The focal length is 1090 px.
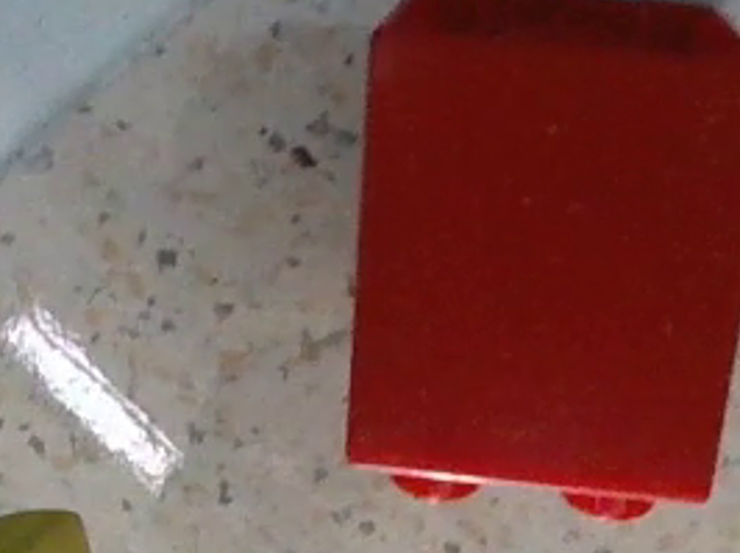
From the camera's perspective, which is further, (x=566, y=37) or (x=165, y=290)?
(x=165, y=290)

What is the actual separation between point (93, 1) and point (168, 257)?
1.18 inches

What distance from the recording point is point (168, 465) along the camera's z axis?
13.8cm

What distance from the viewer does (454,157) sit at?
0.09m

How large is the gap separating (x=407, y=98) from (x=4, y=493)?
83 mm

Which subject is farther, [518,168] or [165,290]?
[165,290]

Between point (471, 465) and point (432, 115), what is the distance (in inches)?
1.31

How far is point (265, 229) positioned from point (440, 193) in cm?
3.5

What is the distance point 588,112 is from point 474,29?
1.2cm

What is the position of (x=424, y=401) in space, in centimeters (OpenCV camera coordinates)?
(0.5, 1.1, 10.1)

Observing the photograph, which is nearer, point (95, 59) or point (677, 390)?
point (677, 390)

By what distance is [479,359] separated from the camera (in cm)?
9.8

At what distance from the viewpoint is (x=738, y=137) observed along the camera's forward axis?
0.09 m

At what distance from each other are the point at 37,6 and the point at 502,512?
0.08 meters

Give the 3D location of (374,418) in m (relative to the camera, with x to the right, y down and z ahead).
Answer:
(0.001, 0.013, 0.102)

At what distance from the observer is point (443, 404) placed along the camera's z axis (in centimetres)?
10.1

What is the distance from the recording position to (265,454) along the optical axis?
0.443ft

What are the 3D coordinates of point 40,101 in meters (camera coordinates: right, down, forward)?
(-0.036, -0.020, 0.121)

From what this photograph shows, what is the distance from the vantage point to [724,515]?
13.0 centimetres

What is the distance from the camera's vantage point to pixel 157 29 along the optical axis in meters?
0.12

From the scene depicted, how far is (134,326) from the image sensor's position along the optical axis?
0.13 meters
